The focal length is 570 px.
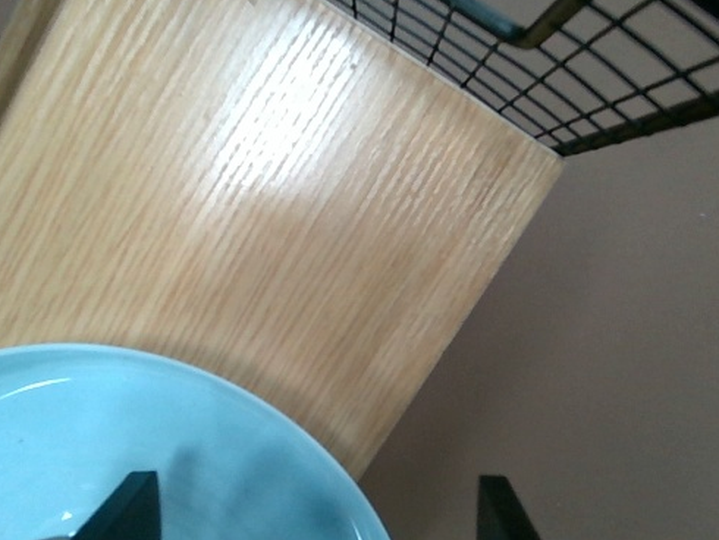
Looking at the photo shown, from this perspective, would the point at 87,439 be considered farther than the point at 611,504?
No

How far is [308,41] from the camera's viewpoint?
0.522 feet

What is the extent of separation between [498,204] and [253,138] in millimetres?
72

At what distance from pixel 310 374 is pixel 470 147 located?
8.1 cm

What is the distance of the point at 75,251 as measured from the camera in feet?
0.55

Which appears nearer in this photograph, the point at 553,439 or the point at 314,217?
the point at 314,217

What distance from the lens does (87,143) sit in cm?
16.3

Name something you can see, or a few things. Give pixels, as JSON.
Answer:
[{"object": "plate", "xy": [107, 484]}]

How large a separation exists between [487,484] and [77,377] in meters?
0.11

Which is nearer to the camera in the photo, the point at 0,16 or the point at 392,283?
the point at 392,283

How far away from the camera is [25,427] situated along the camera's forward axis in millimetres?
159

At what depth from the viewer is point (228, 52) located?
0.16 m

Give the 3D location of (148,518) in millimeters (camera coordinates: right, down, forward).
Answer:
(-54, 63, 142)

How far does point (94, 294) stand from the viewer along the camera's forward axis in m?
0.17

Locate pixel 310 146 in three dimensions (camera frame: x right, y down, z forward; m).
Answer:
(-0.014, -0.035, 0.163)

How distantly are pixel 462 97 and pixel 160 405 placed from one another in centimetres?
12.1

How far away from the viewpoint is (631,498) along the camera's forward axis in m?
0.34

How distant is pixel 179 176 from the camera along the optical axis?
0.539 ft
